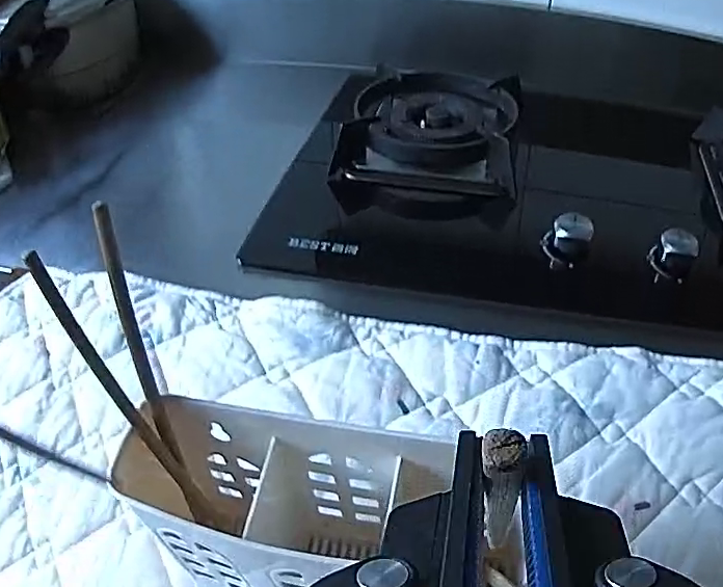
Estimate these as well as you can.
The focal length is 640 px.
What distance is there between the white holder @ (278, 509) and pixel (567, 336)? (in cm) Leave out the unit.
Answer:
32.7
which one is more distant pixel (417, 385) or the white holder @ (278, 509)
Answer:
pixel (417, 385)
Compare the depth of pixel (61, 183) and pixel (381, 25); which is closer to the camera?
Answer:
pixel (61, 183)
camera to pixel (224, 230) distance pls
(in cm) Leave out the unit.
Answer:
66.5
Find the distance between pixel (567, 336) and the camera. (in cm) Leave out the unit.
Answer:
53.8
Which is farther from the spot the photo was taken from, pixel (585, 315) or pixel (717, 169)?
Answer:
pixel (717, 169)
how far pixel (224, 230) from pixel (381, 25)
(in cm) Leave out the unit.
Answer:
42.4
